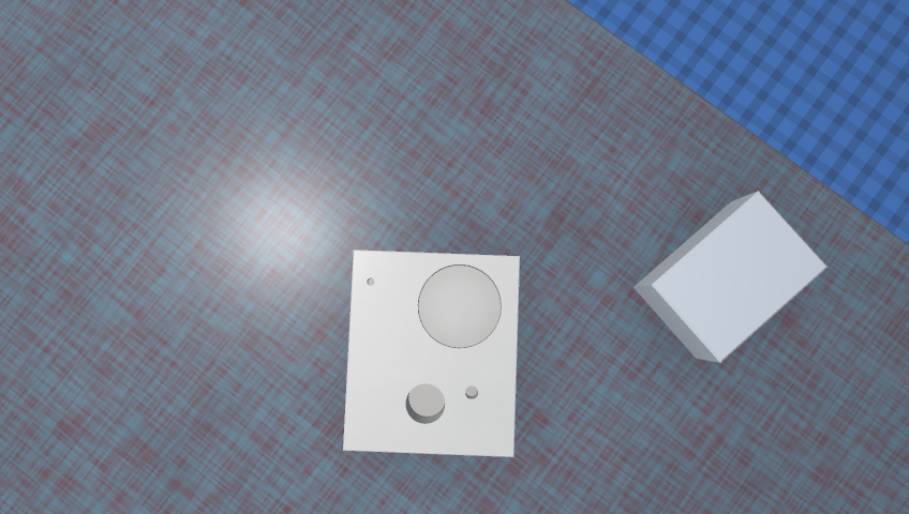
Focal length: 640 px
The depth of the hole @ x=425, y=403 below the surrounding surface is 0.025 m.
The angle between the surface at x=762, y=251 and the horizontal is 0 degrees.
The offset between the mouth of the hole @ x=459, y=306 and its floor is 0.009 m.
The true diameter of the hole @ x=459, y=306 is 0.046 m.
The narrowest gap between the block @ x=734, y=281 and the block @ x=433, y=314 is 0.070 m.
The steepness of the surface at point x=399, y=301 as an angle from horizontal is 0 degrees.
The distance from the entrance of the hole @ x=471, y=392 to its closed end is 0.012 m.
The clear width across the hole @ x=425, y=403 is 0.021 m.
